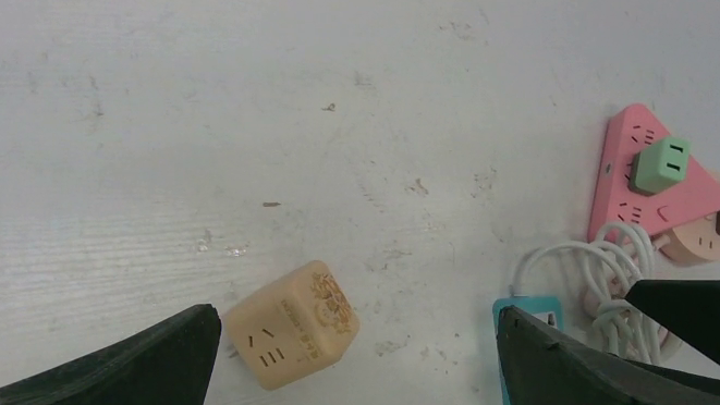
| the teal power strip camera range | 40.3 cm |
| lateral correction for the plug at <292, 322> | Left |
| the teal power strip side relative to gripper (left/right) | Right |
